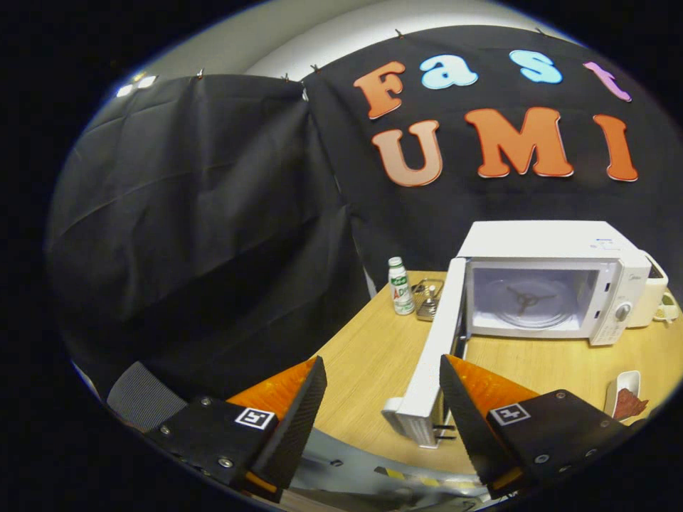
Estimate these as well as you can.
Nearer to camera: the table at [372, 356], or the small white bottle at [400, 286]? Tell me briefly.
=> The closer one is the table.
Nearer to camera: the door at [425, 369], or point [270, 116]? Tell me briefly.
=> The closer one is the door at [425, 369].
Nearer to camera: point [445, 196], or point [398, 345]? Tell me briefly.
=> The closer one is point [398, 345].
